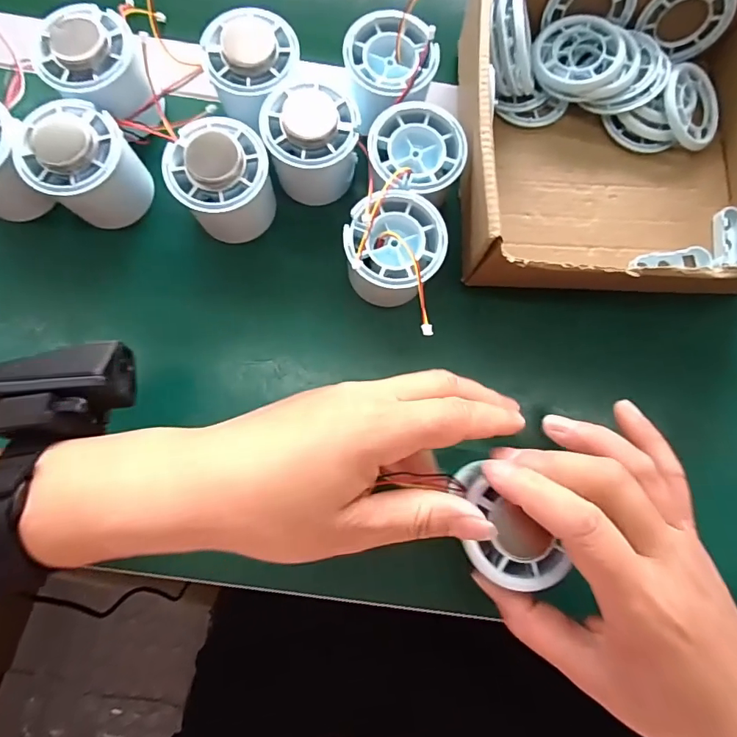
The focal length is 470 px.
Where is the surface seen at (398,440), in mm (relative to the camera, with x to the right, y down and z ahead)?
(12, 29, 194)

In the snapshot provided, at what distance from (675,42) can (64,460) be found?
44.6 centimetres

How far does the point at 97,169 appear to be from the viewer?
0.243 m

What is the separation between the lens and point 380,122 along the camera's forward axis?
0.253 metres

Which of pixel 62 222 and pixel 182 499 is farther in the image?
pixel 62 222

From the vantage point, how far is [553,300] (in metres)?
0.304

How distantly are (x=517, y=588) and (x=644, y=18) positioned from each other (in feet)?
1.186

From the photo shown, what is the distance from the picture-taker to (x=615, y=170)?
31.1cm

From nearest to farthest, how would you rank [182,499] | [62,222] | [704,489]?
1. [182,499]
2. [62,222]
3. [704,489]

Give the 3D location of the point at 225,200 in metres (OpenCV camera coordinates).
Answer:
(-0.077, -0.092, 0.244)

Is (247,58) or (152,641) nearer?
(247,58)

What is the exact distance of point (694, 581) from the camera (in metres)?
0.194

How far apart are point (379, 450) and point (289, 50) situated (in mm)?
230

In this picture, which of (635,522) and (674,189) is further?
(674,189)

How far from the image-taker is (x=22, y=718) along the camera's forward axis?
87.8cm

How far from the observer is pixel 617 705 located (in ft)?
0.687

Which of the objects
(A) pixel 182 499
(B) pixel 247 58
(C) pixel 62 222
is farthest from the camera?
(C) pixel 62 222

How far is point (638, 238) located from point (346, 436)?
248 mm

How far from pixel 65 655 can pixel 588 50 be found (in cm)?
113.6

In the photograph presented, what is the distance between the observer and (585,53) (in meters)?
0.306

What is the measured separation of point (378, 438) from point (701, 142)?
0.305m

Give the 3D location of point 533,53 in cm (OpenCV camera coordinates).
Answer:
(10.9, -21.0, 29.3)

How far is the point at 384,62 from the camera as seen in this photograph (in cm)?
26.6
